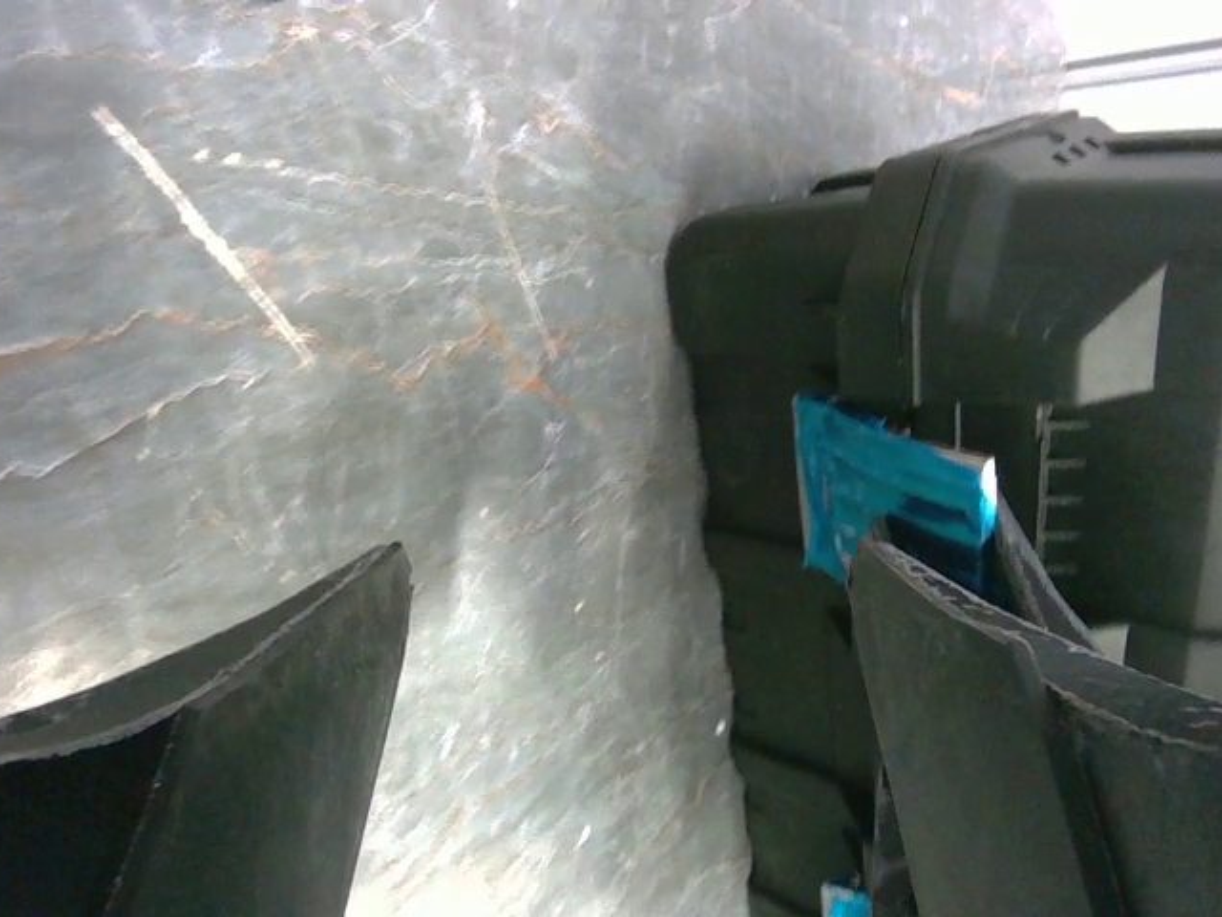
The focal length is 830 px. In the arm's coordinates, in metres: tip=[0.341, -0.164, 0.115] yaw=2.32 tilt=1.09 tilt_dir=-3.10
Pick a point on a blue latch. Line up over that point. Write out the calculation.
Blue latch: pixel (888, 488)
Where the gripper would land: (312, 497)
Gap right in the image ≈ 0.126 m
Gap up in the image ≈ -0.004 m
Image right, in the arm's axes = (cos(yaw), sin(yaw)) = (cos(2.32), sin(2.32)) = (-0.681, 0.732)
Image up, in the arm's axes = (-sin(yaw), cos(yaw)) = (-0.732, -0.681)
Move = gap right × image right + gap up × image up = 0.126 × (-0.681, 0.732) + (-0.004) × (-0.732, -0.681) = (-0.083, 0.095) m
Goal = tip + move = (0.341, -0.164) + (-0.083, 0.095) = (0.258, -0.069) m
Distance to move = √((-0.083)² + 0.095²) = 0.126 m
Lined up already (within 0.02 m)? 0.126 ≥ 0.02, so no
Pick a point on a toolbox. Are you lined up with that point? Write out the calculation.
Toolbox: pixel (1156, 249)
Where the gripper would land: (312, 497)
Gap right in the image ≈ 0.142 m
Gap up in the image ≈ 0.063 m
Image right, in the arm's axes = (cos(yaw), sin(yaw)) = (cos(2.32), sin(2.32)) = (-0.681, 0.732)
Image up, in the arm's axes = (-sin(yaw), cos(yaw)) = (-0.732, -0.681)
Move = gap right × image right + gap up × image up = 0.142 × (-0.681, 0.732) + 0.063 × (-0.732, -0.681) = (-0.143, 0.061) m
Goal = tip + move = (0.341, -0.164) + (-0.143, 0.061) = (0.198, -0.103) m
Distance to move = √((-0.143)² + 0.061²) = 0.155 m
Lined up (within 0.02 m)? 0.155 ≥ 0.02, so no
